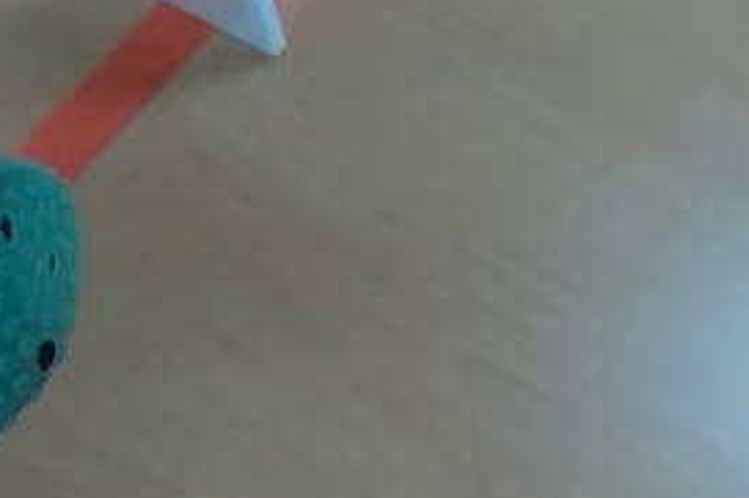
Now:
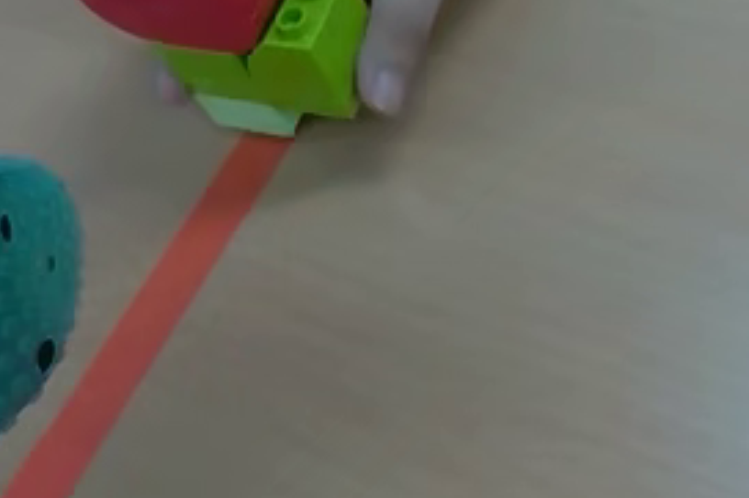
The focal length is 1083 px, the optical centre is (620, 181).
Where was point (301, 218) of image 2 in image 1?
[221, 101]
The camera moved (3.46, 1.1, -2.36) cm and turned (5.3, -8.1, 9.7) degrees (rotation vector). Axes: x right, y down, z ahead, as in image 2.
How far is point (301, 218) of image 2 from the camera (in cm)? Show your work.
Match in image 1: (221, 101)
Lens distortion: small
Without the rotation = (221, 101) rotated by (-5.3, 8.1, -9.7) degrees = (388, 255)
Disparity in x = 388 - 301 = 87 px
Pixels from centre = 388 - 620 = -232 px
Depth = (focal length × move right - pixels from centre × move ahead) / disparity = (1083 × 3.46 - (-232) × (-2.36)) / 87 = (3747.18 - 547.52) / 87 = 3199.66 / 87 = 36.8 cm
